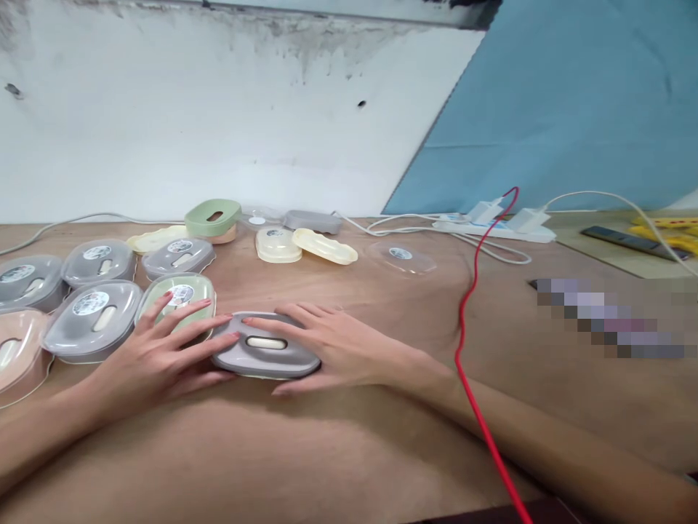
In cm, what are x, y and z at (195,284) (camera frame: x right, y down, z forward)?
(-20.6, 4.1, 27.2)

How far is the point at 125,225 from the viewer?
1.297 ft

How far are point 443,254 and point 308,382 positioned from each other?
45.3 cm

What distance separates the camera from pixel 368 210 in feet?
2.227

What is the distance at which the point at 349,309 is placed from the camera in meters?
0.379

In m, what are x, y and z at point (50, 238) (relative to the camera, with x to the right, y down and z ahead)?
(-0.618, -0.070, 0.306)

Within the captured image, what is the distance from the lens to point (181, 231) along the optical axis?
1.373ft

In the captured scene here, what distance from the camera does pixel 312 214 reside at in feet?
1.690

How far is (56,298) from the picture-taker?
208 mm

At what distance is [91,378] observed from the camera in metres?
0.149

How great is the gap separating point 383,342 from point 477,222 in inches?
21.95

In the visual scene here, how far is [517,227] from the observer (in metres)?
0.722

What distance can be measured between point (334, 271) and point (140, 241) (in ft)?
1.332

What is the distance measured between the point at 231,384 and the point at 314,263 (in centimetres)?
29.7

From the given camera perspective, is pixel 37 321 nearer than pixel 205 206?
Yes

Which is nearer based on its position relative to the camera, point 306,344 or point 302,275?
point 306,344

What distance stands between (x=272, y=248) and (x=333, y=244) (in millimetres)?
123

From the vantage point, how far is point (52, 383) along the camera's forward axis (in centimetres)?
16.1

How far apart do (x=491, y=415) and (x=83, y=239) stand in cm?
70.5

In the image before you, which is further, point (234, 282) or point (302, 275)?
point (302, 275)

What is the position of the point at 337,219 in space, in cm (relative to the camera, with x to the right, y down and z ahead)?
(-2.8, -12.8, 55.2)
